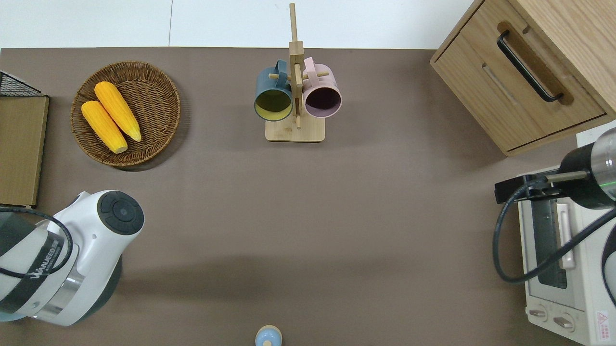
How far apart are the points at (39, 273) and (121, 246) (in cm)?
9.0
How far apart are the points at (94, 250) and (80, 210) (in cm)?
6.0
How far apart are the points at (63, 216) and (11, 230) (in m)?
0.09
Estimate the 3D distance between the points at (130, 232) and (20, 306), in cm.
13.5
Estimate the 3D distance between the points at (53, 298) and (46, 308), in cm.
1.5
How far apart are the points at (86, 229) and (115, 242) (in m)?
0.04
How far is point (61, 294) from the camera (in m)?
0.40
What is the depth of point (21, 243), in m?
0.38
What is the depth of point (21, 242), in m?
0.38
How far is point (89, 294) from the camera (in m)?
0.42
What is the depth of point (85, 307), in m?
0.42
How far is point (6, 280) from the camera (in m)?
0.37
